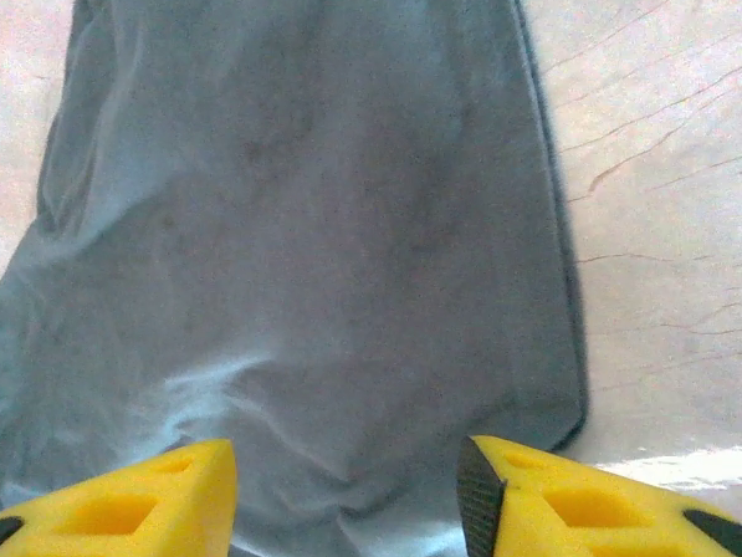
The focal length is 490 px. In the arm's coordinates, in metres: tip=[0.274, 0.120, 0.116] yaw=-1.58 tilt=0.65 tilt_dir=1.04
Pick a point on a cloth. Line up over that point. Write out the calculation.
Cloth: pixel (318, 226)
Going straight down, the gripper lands at: (501, 336)
Offset right in the picture ≈ -0.081 m
Offset up in the picture ≈ 0.038 m
Picture right, in the arm's axes = (cos(yaw), sin(yaw)) = (cos(-1.58), sin(-1.58)) = (-0.009, -1.000)
Picture up, in the arm's axes = (-sin(yaw), cos(yaw)) = (1.000, -0.009)
Move = offset right × picture right + offset up × picture up = -0.081 × (-0.009, -1.000) + 0.038 × (1.000, -0.009) = (0.039, 0.081) m
Target = tip + move = (0.274, 0.120) + (0.039, 0.081) = (0.313, 0.201) m
Length of the move = √(0.039² + 0.081²) = 0.090 m
Already lined up (within 0.02 m)? 0.090 ≥ 0.02, so no
